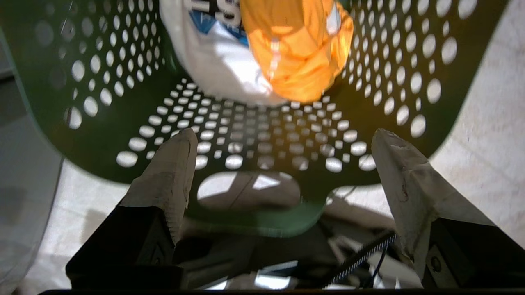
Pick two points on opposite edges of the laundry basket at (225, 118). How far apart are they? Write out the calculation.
True size ≈ 39.8 cm
Endpoints: (33, 118), (455, 118)
Apparent size = 455 - 33 = 422 px
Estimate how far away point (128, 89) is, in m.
0.375
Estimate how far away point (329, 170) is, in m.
0.311
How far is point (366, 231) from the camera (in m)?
0.682
